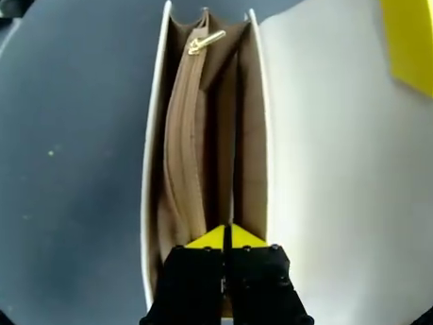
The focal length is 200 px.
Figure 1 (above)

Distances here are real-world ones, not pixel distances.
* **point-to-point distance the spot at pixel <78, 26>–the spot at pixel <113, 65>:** 83 mm
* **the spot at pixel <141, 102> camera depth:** 193 mm
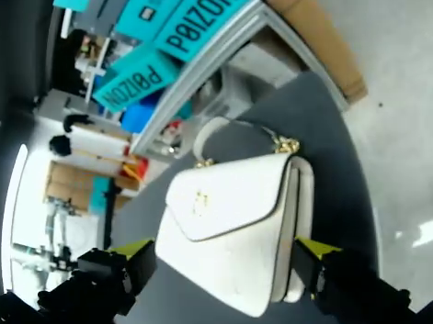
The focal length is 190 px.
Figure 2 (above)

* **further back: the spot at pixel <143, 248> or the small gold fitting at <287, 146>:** the small gold fitting at <287, 146>
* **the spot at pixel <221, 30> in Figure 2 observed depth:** 504 mm
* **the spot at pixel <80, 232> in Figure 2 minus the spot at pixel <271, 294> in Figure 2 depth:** 2217 mm
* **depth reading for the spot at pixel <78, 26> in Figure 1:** 157 mm
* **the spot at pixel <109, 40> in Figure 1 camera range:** 176 mm
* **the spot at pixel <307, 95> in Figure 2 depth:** 197 mm
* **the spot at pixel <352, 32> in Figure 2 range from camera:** 837 mm
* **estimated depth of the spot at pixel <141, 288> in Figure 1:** 180 mm
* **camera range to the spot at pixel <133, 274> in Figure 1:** 178 mm
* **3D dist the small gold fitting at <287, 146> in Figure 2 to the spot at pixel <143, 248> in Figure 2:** 163 mm
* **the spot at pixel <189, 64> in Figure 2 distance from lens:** 628 mm
